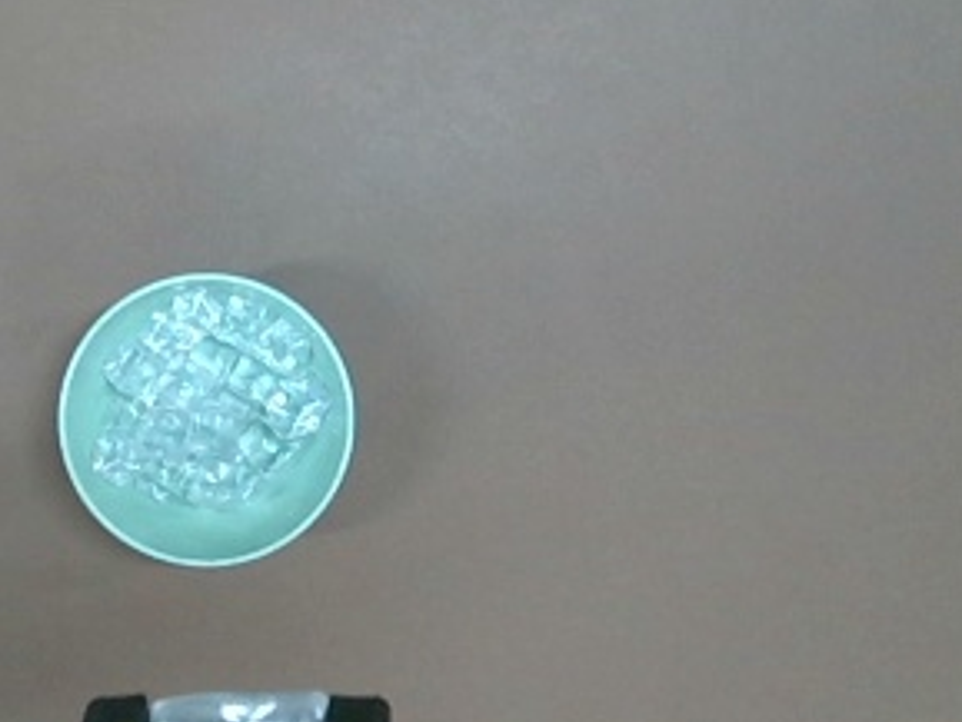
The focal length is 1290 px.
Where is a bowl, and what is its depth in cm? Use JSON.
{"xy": [208, 427], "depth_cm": 61.0}
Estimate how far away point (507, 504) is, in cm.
64.1
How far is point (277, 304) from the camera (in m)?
0.591
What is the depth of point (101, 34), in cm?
62.5
